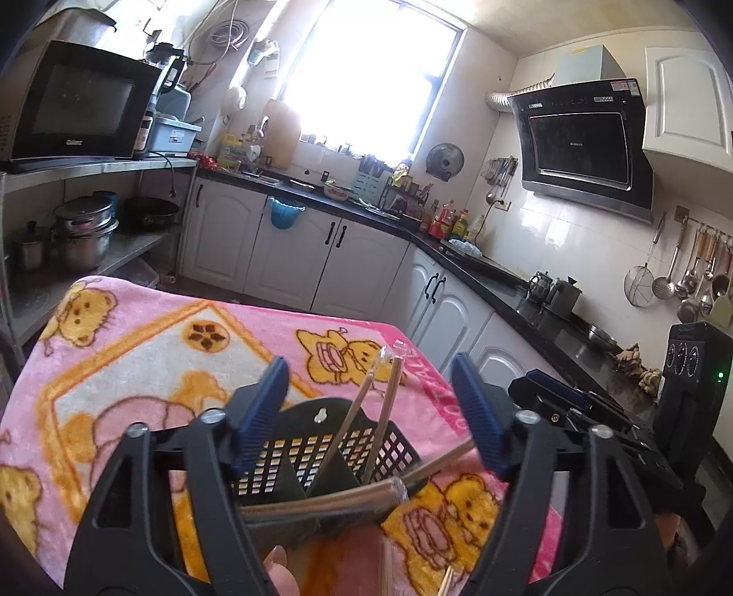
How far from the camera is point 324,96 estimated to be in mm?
1691

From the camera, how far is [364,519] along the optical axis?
22.0 centimetres

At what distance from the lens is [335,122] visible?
5.835 ft

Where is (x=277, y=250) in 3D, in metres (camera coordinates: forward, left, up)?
(1.449, 0.473, 0.225)

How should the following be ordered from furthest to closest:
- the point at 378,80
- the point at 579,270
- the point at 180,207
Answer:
the point at 378,80, the point at 180,207, the point at 579,270

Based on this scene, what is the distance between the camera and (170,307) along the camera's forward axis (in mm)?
449

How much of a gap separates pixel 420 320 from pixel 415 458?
106.1cm

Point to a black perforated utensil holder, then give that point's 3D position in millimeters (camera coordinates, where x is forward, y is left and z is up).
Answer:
(320, 454), at (234, 43, -154)

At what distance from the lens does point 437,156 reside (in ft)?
6.182

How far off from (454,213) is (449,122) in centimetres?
78.2

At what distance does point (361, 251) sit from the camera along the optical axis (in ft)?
5.055

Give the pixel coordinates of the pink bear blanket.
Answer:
(137, 349)

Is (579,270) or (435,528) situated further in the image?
(579,270)

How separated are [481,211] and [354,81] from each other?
1363 mm

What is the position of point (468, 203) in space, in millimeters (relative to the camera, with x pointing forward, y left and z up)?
(2034, -804, 691)

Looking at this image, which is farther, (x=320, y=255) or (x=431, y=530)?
(x=320, y=255)

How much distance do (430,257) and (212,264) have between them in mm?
1171

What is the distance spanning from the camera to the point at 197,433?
68 millimetres

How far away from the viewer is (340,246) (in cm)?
150.7
